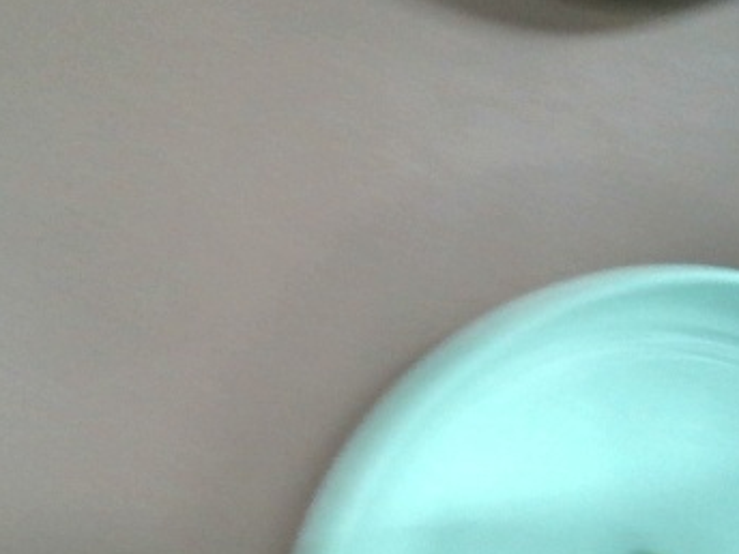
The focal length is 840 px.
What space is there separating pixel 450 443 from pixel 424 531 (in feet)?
0.075

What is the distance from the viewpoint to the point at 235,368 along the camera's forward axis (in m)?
0.215

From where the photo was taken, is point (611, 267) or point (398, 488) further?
point (611, 267)

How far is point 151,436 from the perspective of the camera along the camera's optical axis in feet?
0.695

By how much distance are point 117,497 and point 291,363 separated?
0.056 metres

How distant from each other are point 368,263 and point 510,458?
0.205 ft

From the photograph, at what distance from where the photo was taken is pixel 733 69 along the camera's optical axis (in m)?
0.235

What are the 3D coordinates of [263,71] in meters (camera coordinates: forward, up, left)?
(0.222, 0.053, 0.028)

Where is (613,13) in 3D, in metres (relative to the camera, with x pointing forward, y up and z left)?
(0.232, 0.072, -0.067)

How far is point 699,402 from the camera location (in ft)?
0.698

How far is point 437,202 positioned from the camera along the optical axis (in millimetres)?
224

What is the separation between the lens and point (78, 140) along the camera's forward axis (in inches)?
8.51

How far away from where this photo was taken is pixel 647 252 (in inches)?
8.98

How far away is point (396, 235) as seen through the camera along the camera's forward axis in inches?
8.74

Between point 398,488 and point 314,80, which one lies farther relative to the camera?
point 314,80

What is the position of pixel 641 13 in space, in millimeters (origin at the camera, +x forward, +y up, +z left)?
(233, 72, -75)

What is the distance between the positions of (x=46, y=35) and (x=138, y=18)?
0.93 inches

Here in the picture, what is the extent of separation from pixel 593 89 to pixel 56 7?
5.60 inches

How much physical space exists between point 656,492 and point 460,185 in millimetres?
95

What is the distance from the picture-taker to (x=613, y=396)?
0.692ft
